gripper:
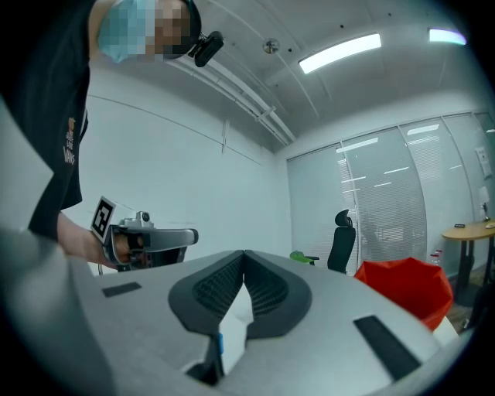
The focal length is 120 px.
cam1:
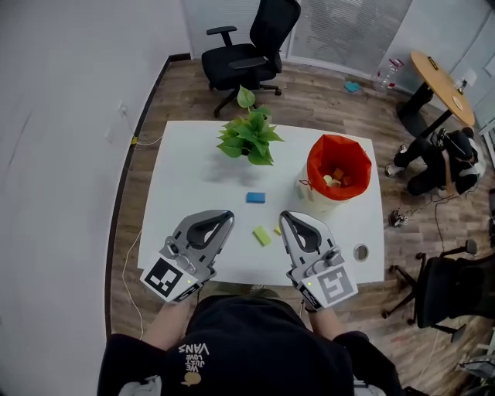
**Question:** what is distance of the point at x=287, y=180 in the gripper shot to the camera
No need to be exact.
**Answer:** 7 ft

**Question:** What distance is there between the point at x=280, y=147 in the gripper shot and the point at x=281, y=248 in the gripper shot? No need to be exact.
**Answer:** 7 ft

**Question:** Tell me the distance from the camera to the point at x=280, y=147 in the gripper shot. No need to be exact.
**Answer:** 8 ft

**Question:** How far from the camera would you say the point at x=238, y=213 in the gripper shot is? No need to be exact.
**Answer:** 5 ft

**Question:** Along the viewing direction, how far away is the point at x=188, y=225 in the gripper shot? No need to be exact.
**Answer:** 4 ft

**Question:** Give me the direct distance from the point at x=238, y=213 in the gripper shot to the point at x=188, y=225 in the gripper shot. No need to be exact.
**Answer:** 2 ft

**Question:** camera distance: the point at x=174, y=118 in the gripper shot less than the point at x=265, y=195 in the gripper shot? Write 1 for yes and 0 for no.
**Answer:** 1

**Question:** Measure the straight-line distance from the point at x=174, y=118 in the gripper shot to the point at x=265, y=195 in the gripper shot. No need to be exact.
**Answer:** 6 ft

